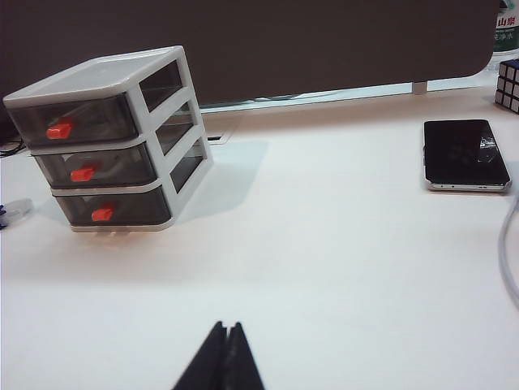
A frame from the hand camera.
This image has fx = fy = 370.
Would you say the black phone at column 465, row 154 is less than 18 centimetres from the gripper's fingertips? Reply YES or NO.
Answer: NO
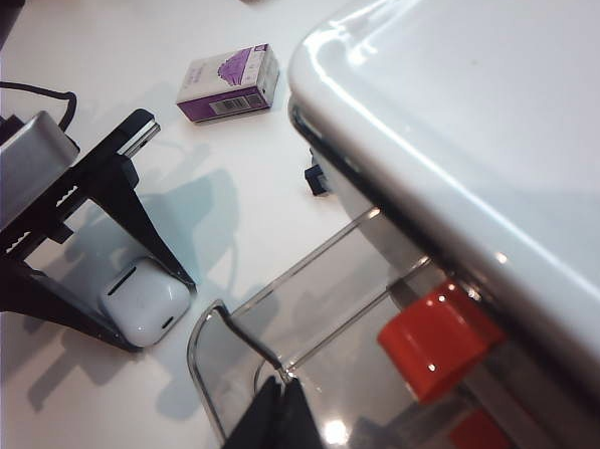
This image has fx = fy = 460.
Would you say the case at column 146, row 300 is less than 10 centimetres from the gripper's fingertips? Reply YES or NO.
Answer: NO
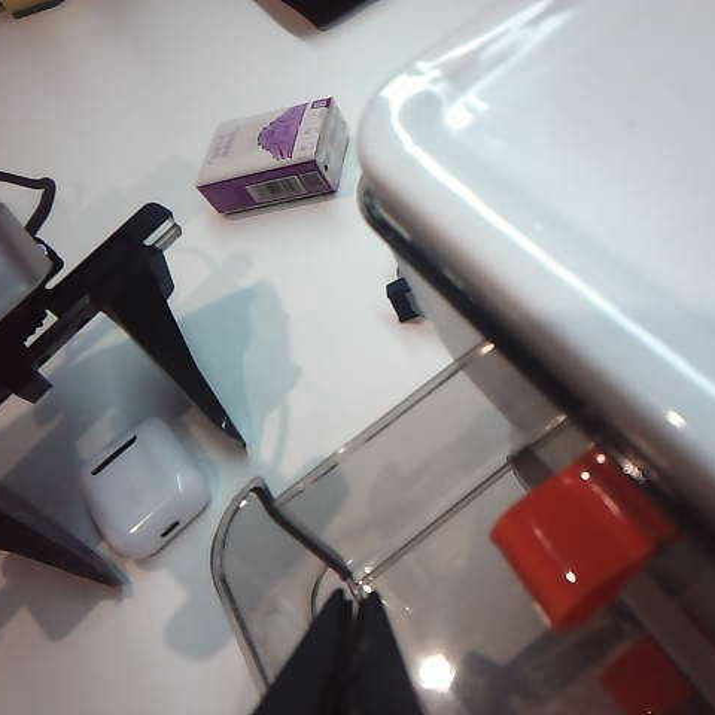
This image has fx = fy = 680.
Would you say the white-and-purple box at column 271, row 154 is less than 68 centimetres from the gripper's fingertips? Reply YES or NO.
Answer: YES
